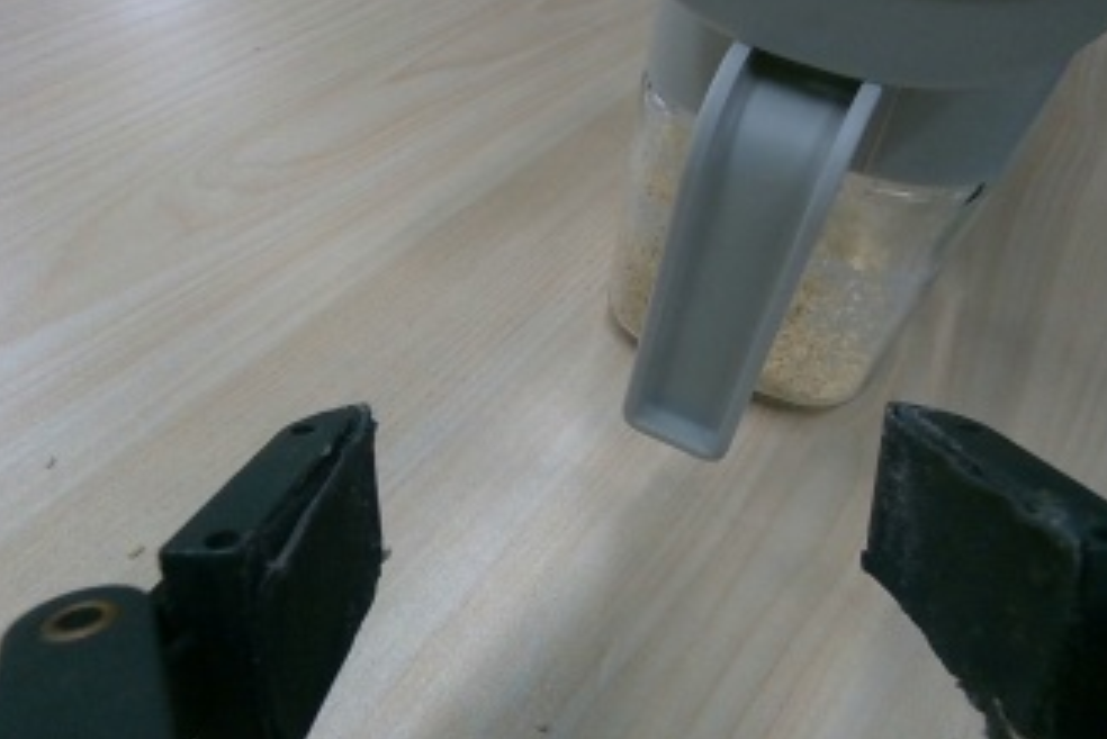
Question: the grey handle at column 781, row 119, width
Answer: 21 millimetres

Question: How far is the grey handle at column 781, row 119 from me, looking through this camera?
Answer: 106 millimetres

